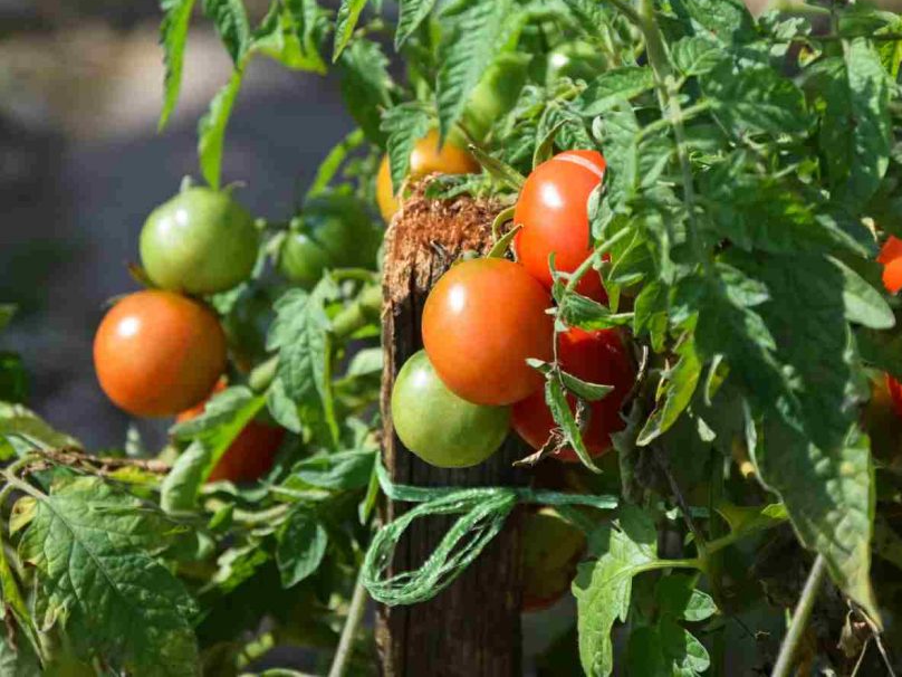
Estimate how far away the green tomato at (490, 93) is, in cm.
152.3
